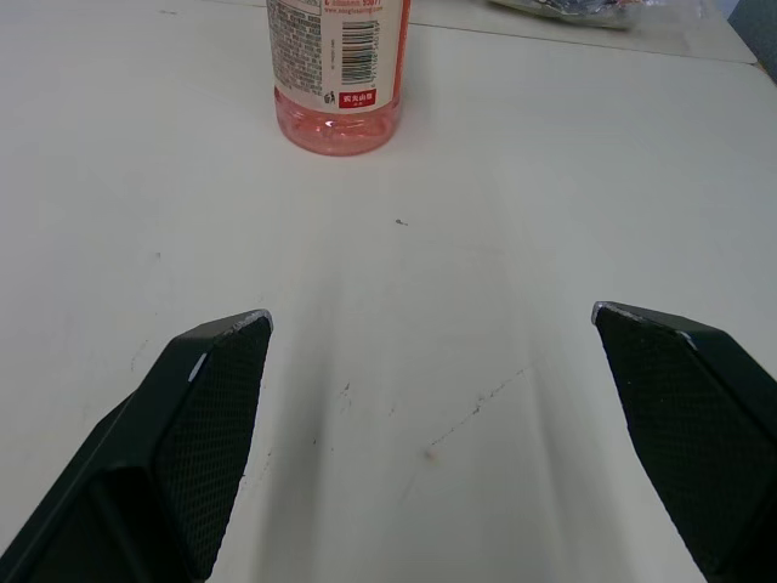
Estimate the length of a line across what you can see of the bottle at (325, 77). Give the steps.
Real size: about 5.5 cm
Edge pixels: (276, 77), (401, 77)
Size in the image = 401 - 276 = 125 px
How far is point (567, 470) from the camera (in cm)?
14.6
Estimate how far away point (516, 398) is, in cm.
15.9
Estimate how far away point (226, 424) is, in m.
0.08
